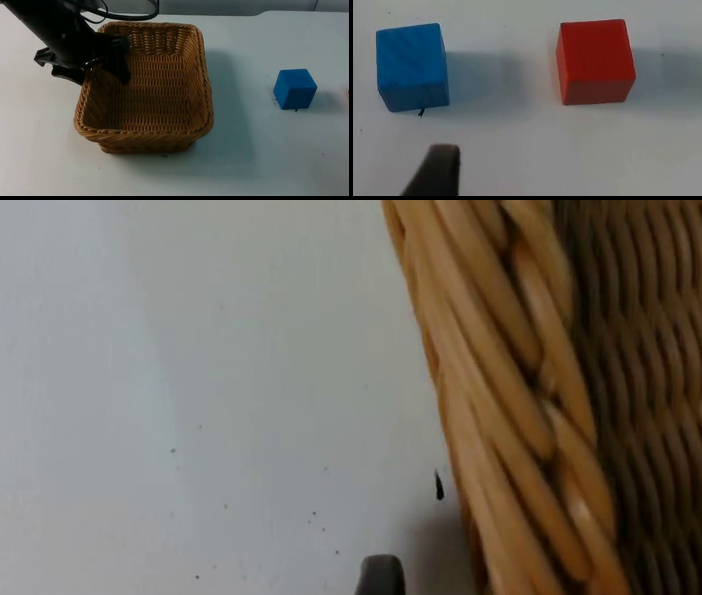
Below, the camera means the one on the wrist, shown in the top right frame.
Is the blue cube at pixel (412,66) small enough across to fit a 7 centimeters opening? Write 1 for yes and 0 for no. 1
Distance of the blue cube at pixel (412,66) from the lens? 40.1 centimeters
